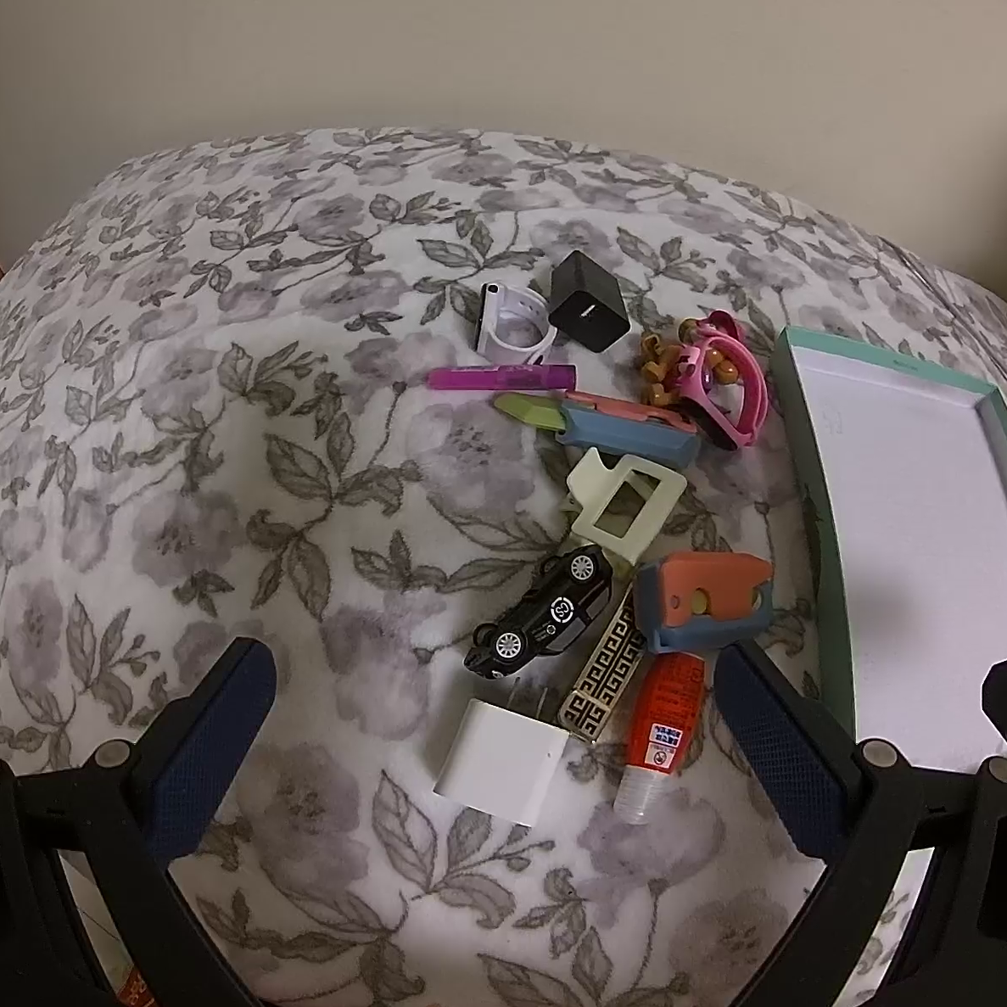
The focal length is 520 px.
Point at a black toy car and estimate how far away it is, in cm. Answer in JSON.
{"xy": [571, 586], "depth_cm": 20.6}
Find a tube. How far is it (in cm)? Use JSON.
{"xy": [674, 682], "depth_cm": 19.7}
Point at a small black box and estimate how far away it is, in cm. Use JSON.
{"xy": [585, 292], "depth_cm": 26.9}
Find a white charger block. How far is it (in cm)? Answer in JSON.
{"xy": [500, 766], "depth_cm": 17.7}
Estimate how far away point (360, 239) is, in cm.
36.4
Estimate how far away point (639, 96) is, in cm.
39.0
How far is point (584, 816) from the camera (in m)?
0.188
